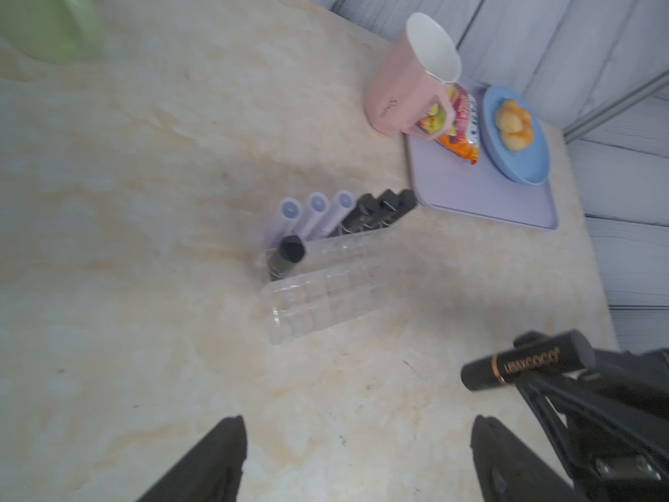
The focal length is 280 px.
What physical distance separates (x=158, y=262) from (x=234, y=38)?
0.258 metres

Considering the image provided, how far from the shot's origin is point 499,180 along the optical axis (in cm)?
50.3

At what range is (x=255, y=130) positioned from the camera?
1.050 feet

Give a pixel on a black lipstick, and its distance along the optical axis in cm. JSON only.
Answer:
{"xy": [526, 360], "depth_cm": 13.8}

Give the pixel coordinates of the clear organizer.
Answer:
[331,287]

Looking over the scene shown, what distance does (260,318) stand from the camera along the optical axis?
0.268 metres

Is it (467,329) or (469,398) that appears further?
(467,329)

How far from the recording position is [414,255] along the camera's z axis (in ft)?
1.221

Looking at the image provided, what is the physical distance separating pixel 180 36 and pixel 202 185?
0.511 ft

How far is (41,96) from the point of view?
24.6cm

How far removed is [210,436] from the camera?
8.0cm

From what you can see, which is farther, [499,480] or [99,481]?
[99,481]

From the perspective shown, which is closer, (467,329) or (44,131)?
(44,131)

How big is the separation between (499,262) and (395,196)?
30.1 cm

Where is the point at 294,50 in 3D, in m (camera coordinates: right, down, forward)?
(-0.049, -0.238, 0.375)

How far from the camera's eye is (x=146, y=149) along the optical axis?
0.877ft

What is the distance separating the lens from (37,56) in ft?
0.829

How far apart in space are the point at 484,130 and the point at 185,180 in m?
0.483

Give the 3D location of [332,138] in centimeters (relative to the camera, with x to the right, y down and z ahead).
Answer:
(0.0, -13.2, 36.5)
